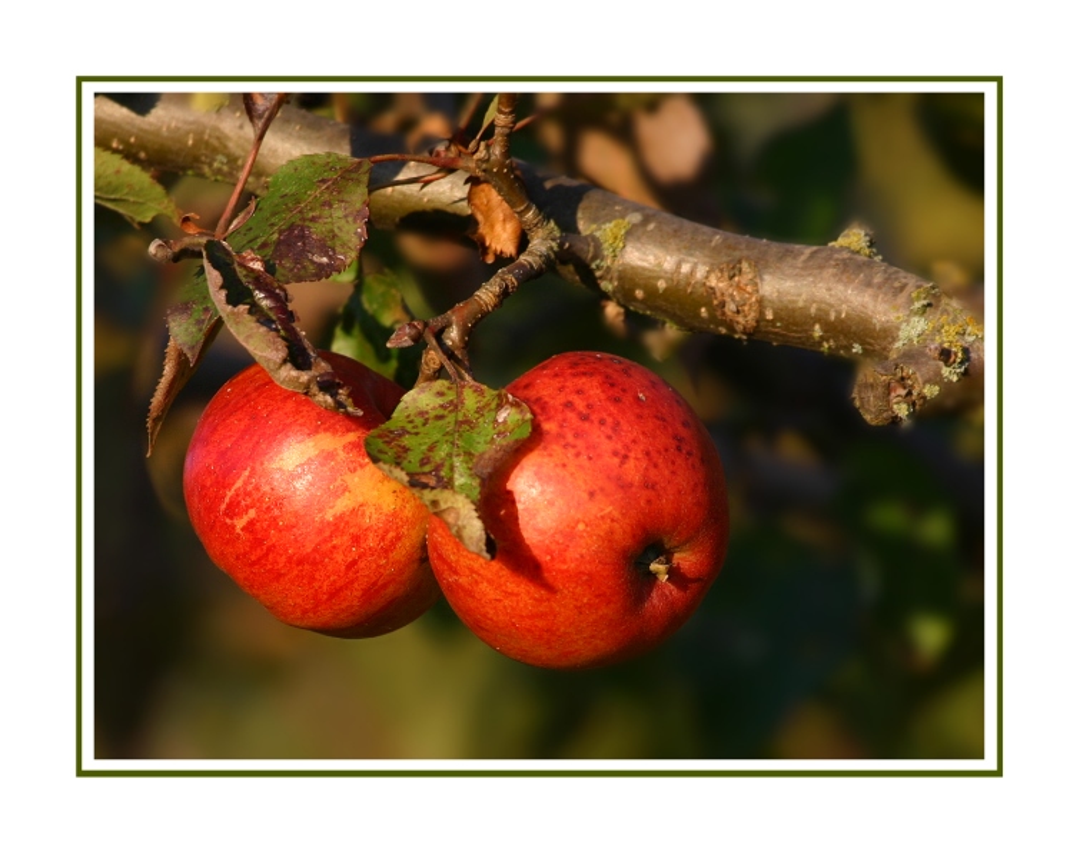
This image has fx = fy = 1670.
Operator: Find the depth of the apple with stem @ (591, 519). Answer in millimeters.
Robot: 373 millimeters.
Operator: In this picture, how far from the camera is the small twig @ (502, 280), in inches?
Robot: 15.5 inches.
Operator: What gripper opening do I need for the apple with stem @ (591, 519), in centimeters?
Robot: 7.1 centimeters.
